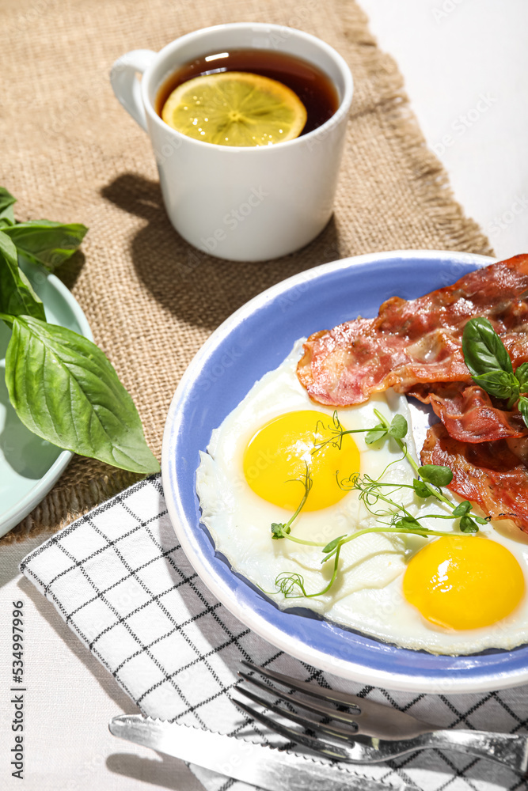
depth to the fork tines near (302, 704): 31.1 cm
depth to the lemon slice near (234, 109): 39.6 cm
depth to the green microgreen sprout near (376, 501): 33.4 cm
depth to the spot at pixel (113, 664): 32.3 cm
depth to the white cup near (241, 176): 37.9 cm
depth to the green basil leaf near (74, 396): 34.4 cm
the spot at pixel (297, 66) depth: 41.0 cm
